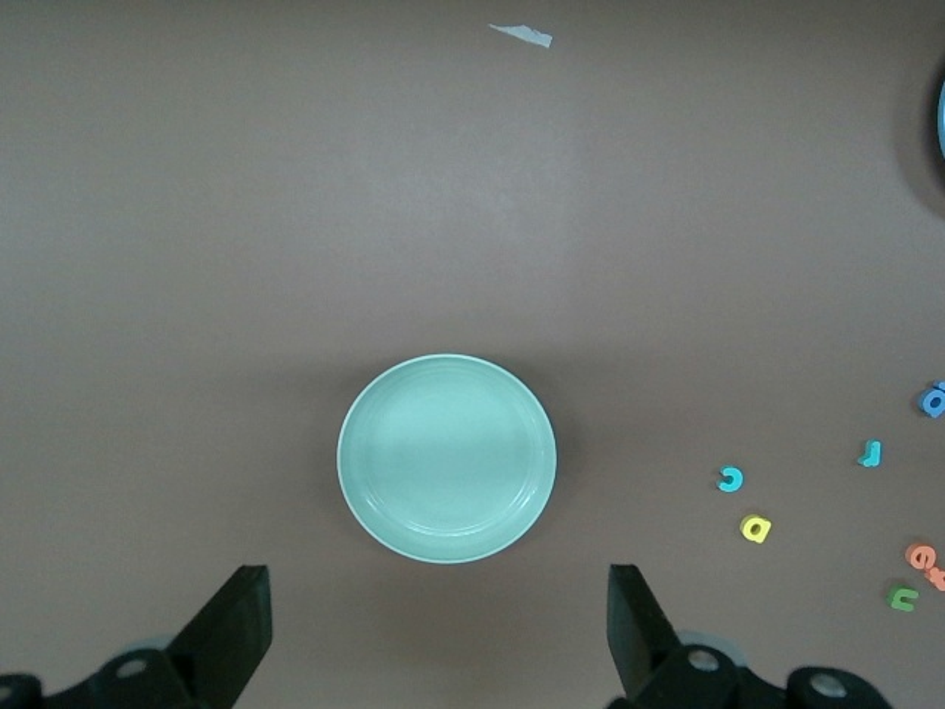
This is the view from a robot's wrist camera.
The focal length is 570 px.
how far do the fingers have to go forward to get to the green plate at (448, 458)
I need it in inches. Round it.
=> Roughly 14 inches
pointing line of jaws within 1 inch of the green plate
Reply YES or NO.
=> NO
